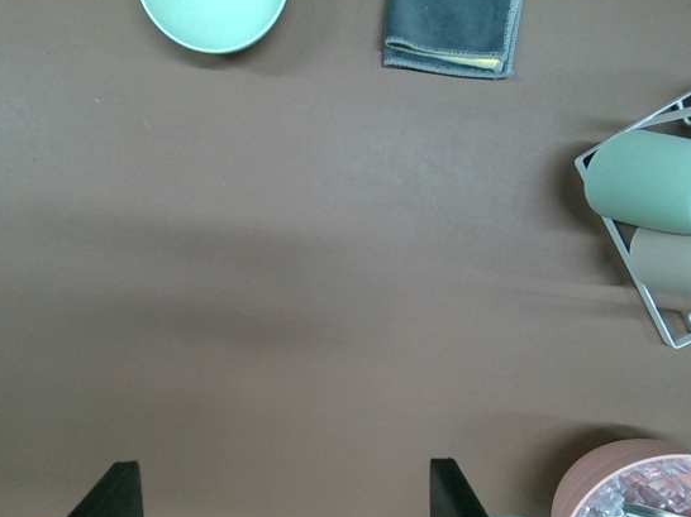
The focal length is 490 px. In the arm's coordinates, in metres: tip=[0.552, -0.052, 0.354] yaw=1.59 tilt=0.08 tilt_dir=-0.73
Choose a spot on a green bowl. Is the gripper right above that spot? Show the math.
Green bowl: pixel (210, 18)
Spot straight below the gripper: (325, 285)
Error right in the picture ≈ -0.106 m
Error up in the picture ≈ 0.261 m
Picture right, in the arm's axes = (cos(yaw), sin(yaw)) = (cos(1.59), sin(1.59)) = (-0.019, 1.000)
Picture up, in the arm's axes = (-sin(yaw), cos(yaw)) = (-1.000, -0.019)
Move = error right · picture right + error up · picture up = -0.106 · (-0.019, 1.000) + 0.261 · (-1.000, -0.019) = (-0.259, -0.111) m
Target = tip + move = (0.552, -0.052) + (-0.259, -0.111) = (0.293, -0.163) m
Length of the move = √((-0.259)² + (-0.111)²) = 0.282 m
Lined up (within 0.02 m)? 0.282 ≥ 0.02, so no
